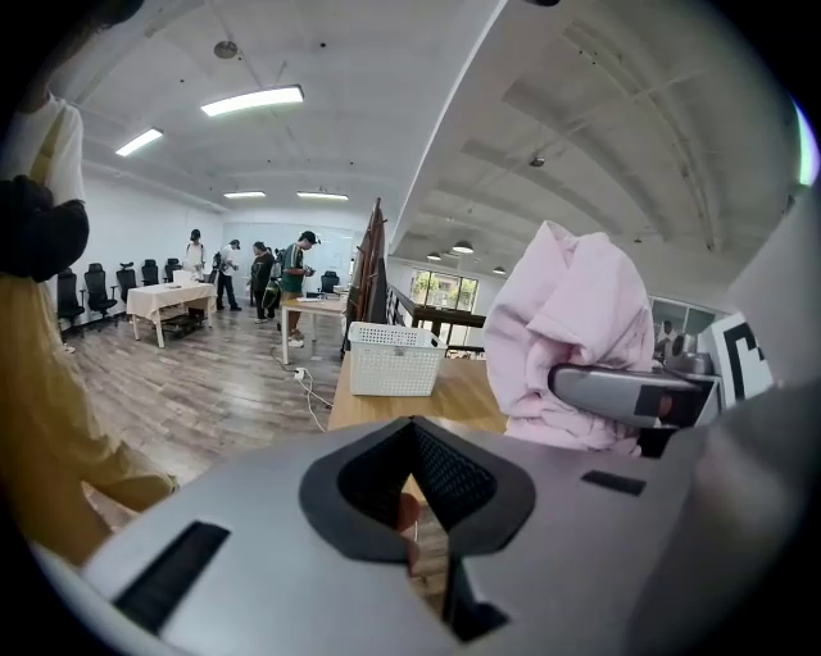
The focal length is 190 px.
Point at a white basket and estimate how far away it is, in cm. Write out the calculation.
Position in the image: (394, 360)
Endpoints: (352, 358), (441, 358)
Span in pixels = 441 - 352 = 89 px
Actual span ≈ 30.3 cm
Depth = focal length * actual span / span in pixels = 190 * 30.3 / 89 = 64.7 cm
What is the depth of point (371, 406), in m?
0.60
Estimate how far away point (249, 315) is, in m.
3.43
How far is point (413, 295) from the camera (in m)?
5.89
